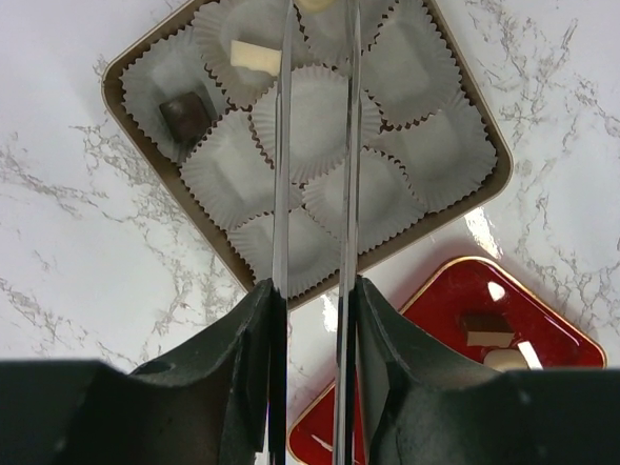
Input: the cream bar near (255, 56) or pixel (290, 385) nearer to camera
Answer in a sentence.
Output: The cream bar near (255, 56) is closest.
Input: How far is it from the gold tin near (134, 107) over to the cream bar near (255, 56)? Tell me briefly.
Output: Around 8.2 cm.
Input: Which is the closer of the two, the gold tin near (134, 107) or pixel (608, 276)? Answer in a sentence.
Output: The nearer one is the gold tin near (134, 107).
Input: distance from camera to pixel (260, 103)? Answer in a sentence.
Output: I'd estimate 26.1 cm.
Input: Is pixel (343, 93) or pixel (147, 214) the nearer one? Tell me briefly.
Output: pixel (343, 93)
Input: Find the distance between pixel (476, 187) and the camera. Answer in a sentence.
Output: It's 26.6 cm away.
